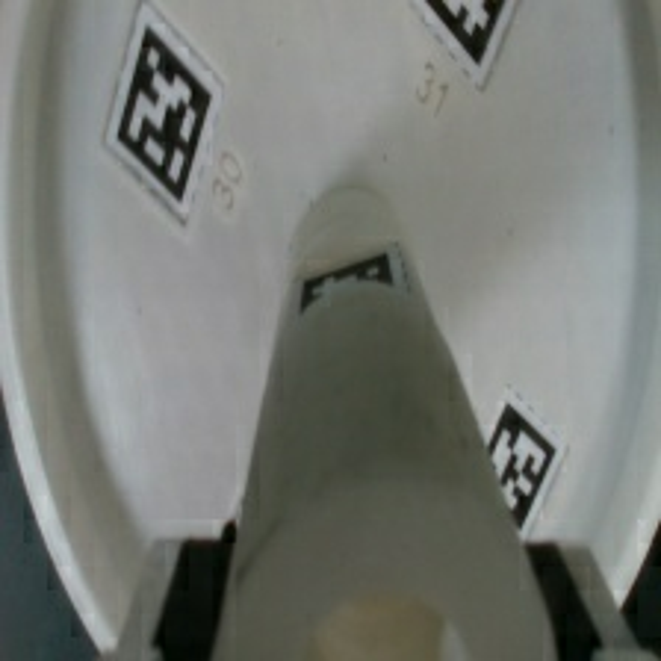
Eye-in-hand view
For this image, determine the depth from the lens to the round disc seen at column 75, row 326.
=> ~0.141 m
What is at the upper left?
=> It is a black and white square marker, like a fiducial tag.
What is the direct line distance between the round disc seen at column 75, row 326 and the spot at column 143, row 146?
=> ~0.038 m
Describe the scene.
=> A pale, round, rimmed surface fills most of the view, with black and white square markers stuck on it. A pale cylindrical object extends from the bottom of the picture toward the middle, partly covering one marker. Dark gripper parts show at the bottom on either side of it.
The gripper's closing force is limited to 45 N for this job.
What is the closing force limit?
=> 45 N
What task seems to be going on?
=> The gripper seems to be holding or handling a pale cylindrical object over a round surface with markers.
